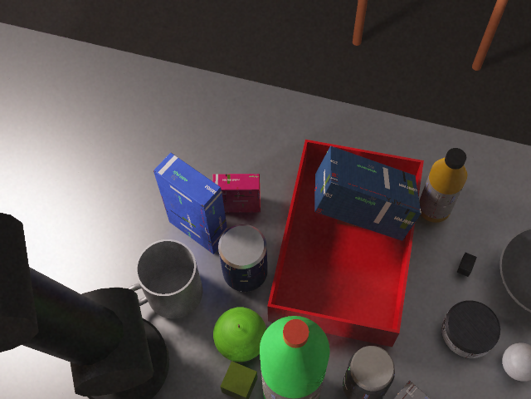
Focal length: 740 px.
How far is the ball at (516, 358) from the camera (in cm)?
106.9
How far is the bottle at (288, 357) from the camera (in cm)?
91.4
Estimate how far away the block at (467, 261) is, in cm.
125.8
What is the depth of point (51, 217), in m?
1.268
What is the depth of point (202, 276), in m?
1.215
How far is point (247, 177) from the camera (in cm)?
120.0
